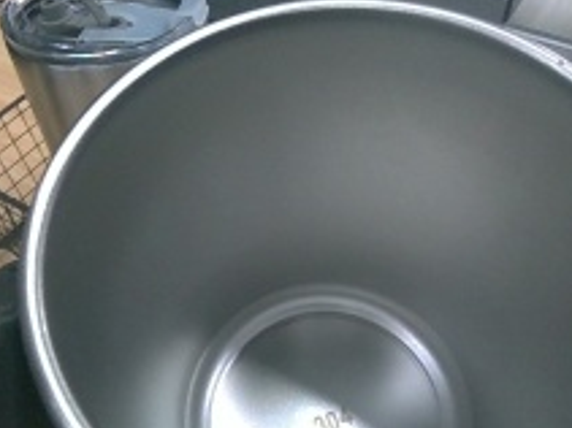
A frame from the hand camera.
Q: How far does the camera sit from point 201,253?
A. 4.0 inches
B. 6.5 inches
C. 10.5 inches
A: A. 4.0 inches
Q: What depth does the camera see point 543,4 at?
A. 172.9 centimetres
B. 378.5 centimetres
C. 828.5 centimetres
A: A. 172.9 centimetres
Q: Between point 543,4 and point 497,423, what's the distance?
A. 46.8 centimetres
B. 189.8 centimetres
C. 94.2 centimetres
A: B. 189.8 centimetres
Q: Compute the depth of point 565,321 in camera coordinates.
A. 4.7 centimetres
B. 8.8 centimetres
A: B. 8.8 centimetres
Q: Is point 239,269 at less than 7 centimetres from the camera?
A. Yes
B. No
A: B. No
